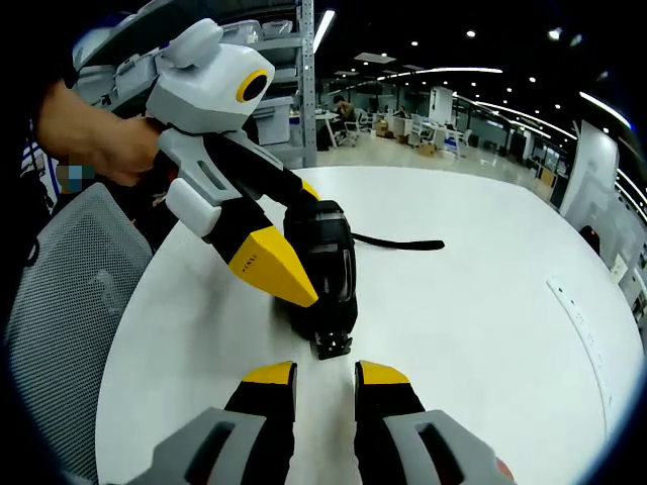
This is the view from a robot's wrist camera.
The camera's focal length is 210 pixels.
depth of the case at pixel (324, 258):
127 millimeters.
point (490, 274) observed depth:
214 millimeters.
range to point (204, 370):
135 millimeters.
